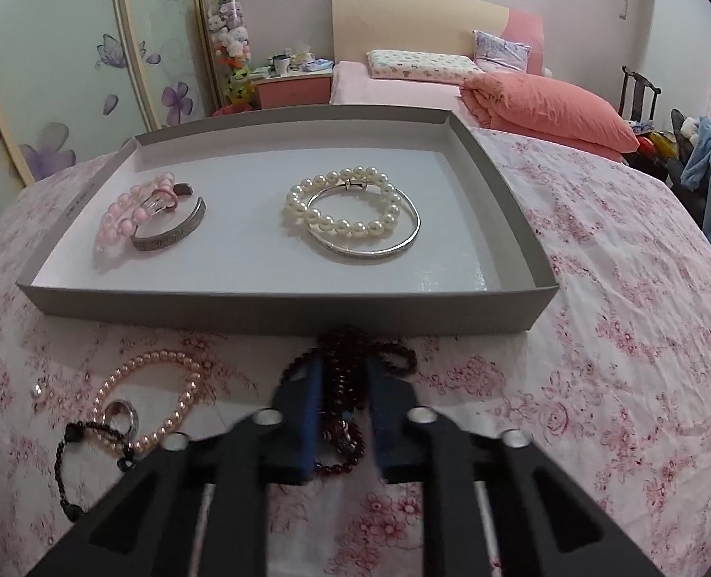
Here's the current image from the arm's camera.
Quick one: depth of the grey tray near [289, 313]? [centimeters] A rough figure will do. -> 12 centimetres
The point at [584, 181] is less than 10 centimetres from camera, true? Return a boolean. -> False
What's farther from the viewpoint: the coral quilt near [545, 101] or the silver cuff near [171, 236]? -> The coral quilt
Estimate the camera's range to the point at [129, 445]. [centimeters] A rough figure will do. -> 10 centimetres
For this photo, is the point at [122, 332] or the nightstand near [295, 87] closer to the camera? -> The point at [122, 332]
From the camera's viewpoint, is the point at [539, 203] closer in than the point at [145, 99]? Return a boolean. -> True
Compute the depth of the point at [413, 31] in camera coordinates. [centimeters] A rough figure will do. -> 145 centimetres
